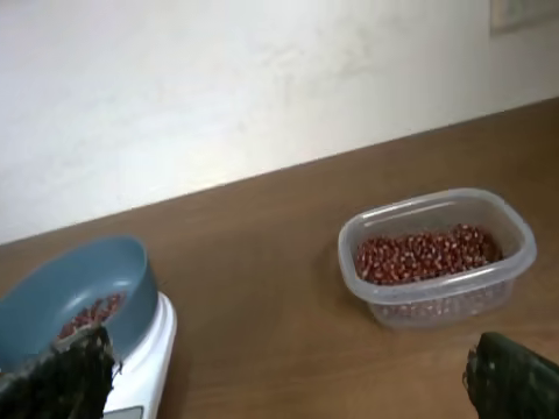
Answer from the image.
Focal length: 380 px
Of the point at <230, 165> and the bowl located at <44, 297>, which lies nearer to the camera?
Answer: the bowl located at <44, 297>
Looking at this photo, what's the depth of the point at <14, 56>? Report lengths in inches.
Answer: roughly 22.8 inches
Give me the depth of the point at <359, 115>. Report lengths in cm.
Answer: roughly 63.1 centimeters
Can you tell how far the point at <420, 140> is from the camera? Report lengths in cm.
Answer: roughly 62.6 centimeters
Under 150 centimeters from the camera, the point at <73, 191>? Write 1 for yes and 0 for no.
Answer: 1
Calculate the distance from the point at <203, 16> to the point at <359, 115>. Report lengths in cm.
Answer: roughly 28.5 centimeters
